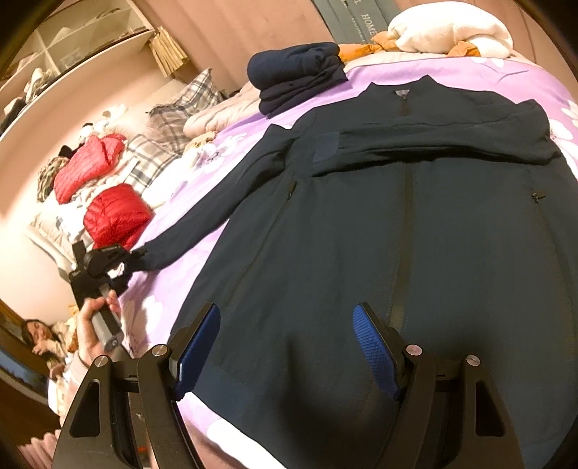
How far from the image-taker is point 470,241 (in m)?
0.14

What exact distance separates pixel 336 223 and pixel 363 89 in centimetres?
50.8

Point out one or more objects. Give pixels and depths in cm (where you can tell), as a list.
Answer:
- white plush [451, 33]
- dark navy zip jacket [415, 223]: 18.0 cm
- purple flowered bedspread [505, 79]
- folded navy garment [299, 75]: 52.9 cm

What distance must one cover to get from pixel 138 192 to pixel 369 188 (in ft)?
2.87

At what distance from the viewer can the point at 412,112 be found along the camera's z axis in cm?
29.9

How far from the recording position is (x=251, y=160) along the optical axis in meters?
0.37

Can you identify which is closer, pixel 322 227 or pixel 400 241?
pixel 400 241

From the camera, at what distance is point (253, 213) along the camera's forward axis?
12.12 inches

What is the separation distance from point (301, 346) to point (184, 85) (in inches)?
73.49

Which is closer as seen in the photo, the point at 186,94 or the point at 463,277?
the point at 463,277

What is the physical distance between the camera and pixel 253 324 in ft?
0.65

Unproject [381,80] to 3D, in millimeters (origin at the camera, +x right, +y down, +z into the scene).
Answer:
(260, -464, 451)

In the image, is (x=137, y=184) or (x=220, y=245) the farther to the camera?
(x=137, y=184)

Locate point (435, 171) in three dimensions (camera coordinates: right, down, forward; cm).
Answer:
(16.7, -8.6, 20.3)

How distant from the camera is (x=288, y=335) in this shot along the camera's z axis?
0.17 meters

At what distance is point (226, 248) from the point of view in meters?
0.29

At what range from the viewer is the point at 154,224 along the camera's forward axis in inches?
20.98

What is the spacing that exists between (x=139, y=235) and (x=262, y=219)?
47.0 centimetres
